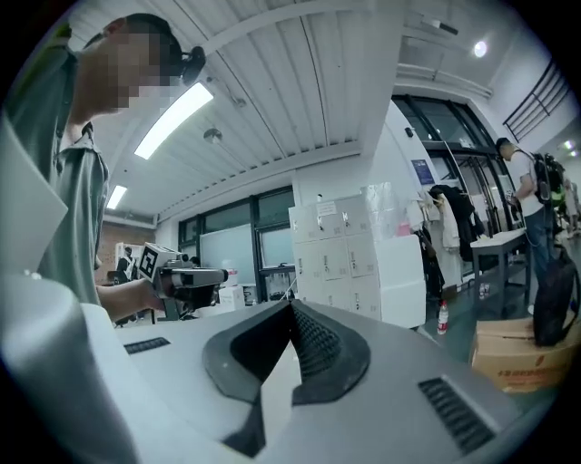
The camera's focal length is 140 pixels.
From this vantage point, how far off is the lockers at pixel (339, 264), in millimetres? I'd say 1381 millimetres.
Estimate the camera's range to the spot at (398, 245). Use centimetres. Somewhere near 118 centimetres.
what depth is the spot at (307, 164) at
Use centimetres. Around 204 centimetres.
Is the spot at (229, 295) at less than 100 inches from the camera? yep
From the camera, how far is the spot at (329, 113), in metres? Roughly 1.35 metres.
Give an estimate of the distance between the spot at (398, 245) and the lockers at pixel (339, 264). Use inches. Looks like 25 inches.
